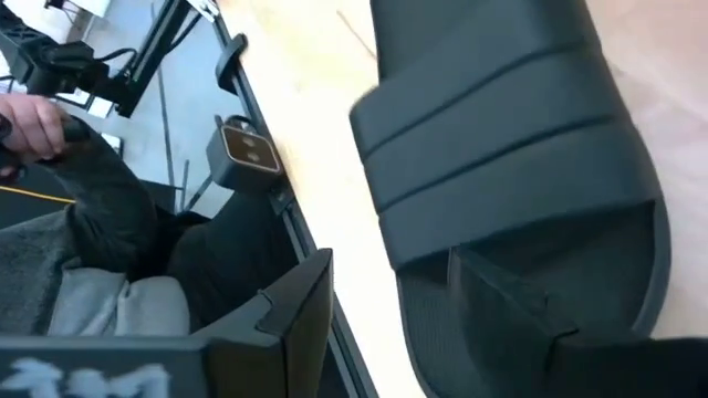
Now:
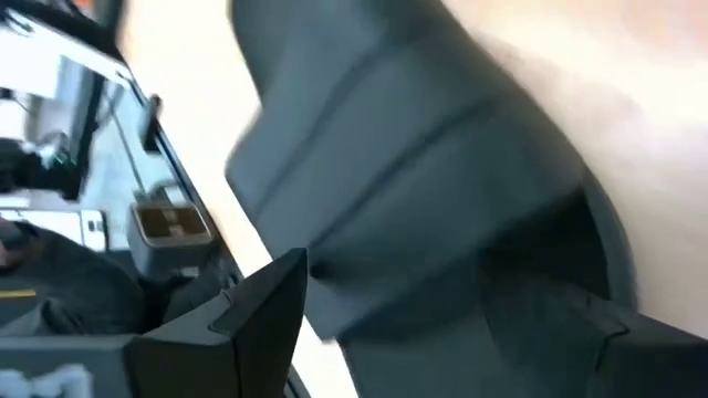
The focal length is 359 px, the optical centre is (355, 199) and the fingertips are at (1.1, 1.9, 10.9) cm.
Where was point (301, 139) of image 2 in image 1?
[435, 108]
